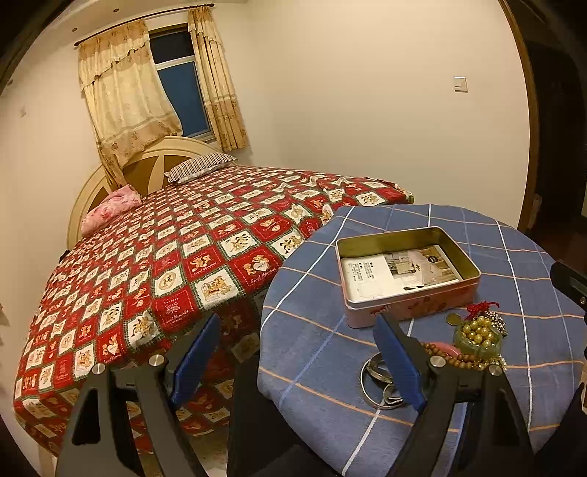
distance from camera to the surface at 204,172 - 1.71 m.
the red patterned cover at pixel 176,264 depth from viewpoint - 0.49 m.
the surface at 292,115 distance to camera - 2.02 m.
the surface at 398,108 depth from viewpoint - 1.18 m.
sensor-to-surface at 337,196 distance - 0.64 m.
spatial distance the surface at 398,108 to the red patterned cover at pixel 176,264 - 1.57 m.
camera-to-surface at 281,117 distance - 2.16 m.
